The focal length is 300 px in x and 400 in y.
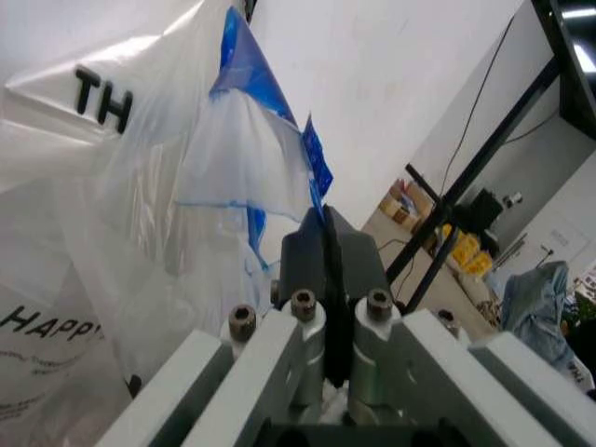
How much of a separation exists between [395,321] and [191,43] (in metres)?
0.307

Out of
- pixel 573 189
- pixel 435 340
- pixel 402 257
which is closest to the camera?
pixel 435 340

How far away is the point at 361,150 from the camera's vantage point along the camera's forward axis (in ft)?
1.900

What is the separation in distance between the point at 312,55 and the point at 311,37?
0.019m

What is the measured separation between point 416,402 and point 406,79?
1.779 ft

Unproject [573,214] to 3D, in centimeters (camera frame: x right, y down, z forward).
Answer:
(361.3, -10.1, 393.7)

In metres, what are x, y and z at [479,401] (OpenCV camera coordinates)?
(0.034, 0.025, 0.056)

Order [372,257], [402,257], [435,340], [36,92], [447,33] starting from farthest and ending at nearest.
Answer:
[402,257]
[447,33]
[36,92]
[372,257]
[435,340]

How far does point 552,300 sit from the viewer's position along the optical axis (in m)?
1.624

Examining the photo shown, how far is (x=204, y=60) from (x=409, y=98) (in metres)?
0.396

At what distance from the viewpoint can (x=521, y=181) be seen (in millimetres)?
4369

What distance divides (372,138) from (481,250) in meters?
4.497

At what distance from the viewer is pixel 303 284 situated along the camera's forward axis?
0.099 m

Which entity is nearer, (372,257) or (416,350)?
(416,350)

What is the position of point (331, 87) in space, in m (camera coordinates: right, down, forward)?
(0.053, -0.158, 0.462)

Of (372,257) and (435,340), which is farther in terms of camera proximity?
(372,257)

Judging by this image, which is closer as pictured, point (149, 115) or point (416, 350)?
point (416, 350)

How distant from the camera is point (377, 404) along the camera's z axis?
0.295 feet

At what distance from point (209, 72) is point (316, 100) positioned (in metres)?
0.176

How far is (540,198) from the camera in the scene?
4200mm

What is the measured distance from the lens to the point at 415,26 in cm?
48.2

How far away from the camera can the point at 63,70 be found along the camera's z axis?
0.262 metres

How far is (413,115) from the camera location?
603 mm
